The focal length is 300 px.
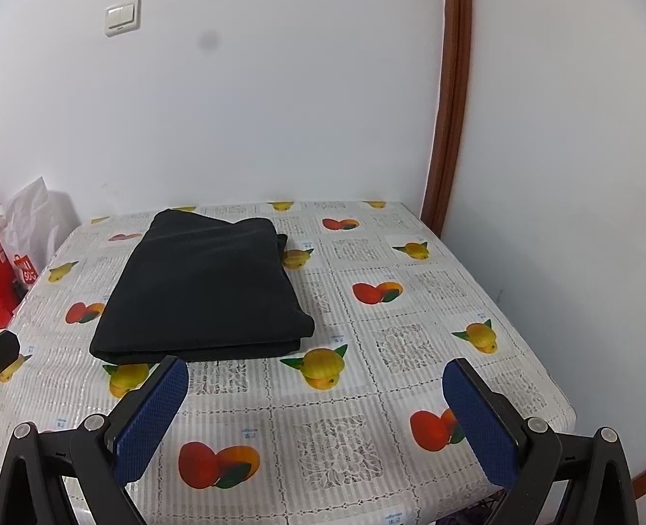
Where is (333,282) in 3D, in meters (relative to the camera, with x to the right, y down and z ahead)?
(0.017, 0.033, 0.484)

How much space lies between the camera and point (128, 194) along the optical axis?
2.085 ft

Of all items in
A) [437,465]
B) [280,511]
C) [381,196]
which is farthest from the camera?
[381,196]

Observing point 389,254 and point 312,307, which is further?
point 389,254

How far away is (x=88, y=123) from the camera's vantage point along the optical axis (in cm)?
50.8

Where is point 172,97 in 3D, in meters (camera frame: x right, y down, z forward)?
(-0.336, -0.376, 0.544)

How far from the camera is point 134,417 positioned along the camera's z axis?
0.064 m

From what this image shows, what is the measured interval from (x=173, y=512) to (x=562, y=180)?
72.5 cm

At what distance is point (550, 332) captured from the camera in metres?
0.447

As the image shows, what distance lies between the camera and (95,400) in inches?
10.03

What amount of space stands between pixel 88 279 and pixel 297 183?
521 millimetres

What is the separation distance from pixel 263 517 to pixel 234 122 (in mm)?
703

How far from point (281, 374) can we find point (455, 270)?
0.385 m

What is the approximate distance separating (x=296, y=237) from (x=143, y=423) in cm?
54.0

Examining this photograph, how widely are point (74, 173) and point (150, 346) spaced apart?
0.612 m

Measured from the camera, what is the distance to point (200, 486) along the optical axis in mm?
206

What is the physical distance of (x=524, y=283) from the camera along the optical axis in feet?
1.704

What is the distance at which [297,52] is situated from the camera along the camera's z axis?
0.551 meters

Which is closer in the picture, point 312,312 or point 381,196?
point 312,312

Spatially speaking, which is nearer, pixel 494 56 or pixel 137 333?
pixel 137 333

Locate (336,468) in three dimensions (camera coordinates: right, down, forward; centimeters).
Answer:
(1.5, 19.6, 23.9)

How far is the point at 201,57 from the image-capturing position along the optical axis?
511 mm

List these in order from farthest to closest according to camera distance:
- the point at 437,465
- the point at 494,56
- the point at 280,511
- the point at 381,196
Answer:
the point at 381,196
the point at 494,56
the point at 437,465
the point at 280,511
